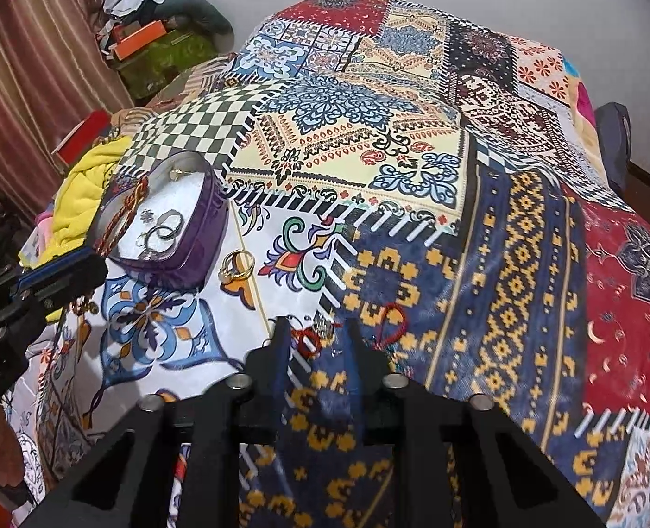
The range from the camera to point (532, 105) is 34.5 centimeters.
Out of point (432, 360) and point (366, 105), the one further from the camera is point (366, 105).
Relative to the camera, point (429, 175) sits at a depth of 15.8 centimeters.
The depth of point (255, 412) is 6.7 centimeters.
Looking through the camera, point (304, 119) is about 19.6 centimeters away.
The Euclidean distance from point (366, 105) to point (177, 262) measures 17.8 centimeters.
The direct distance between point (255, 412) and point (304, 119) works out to 19.6 centimeters.
